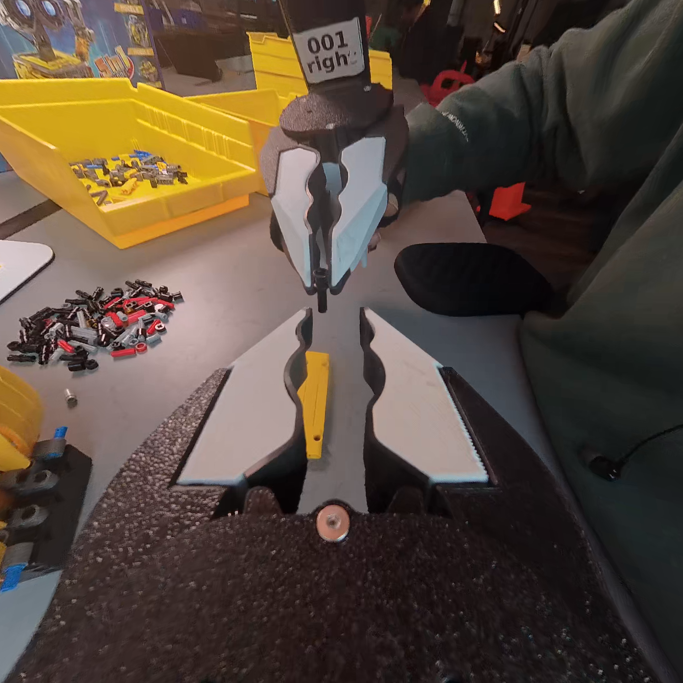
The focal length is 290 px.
Tell me the distance between point (x=515, y=341) and point (x=70, y=69).
A. 122.7 cm B. 41.5 cm C. 71.4 cm D. 210.8 cm
C. 71.4 cm
How much is the distance from point (x=605, y=389) to point (x=321, y=432)?
A. 67.4 cm B. 35.8 cm C. 19.0 cm D. 10.1 cm
C. 19.0 cm
How much farther into the scene does point (x=70, y=69) lie than point (x=515, y=341)?
A. 19.4 cm B. 12.3 cm
B. 12.3 cm
farther from camera: point (x=179, y=224) than point (x=321, y=432)?
A. Yes B. No
A. Yes
How far is point (x=10, y=509) from me, looking through this camera?
A. 22.0 cm B. 13.1 cm C. 7.8 cm
B. 13.1 cm
How far into the scene is point (x=605, y=389), counting from the camera?
A. 18.7 cm B. 9.8 cm C. 35.6 cm
A. 18.7 cm
